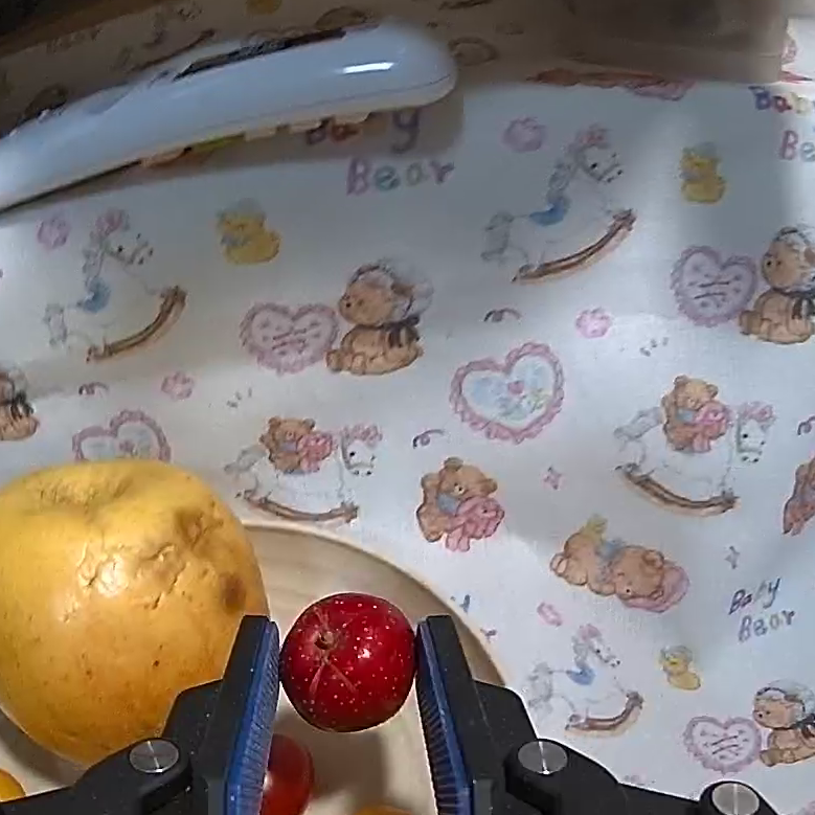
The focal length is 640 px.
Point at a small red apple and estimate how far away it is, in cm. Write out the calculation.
Location: (346, 659)
Opposite edges: (348, 592), (348, 732)
Span in pixels = 732 - 592 = 140 px
Physical span ≈ 2.6 cm
Depth = focal length * physical span / span in pixels = 640 * 2.6 / 140 = 11.9 cm
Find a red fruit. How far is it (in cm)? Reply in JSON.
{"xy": [289, 784], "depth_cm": 15.1}
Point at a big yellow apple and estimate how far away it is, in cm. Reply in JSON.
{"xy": [105, 600], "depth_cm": 13.2}
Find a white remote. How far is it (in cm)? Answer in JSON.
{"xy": [221, 112], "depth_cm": 13.3}
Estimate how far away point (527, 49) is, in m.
0.200
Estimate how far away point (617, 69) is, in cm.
14.9
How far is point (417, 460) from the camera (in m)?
0.214
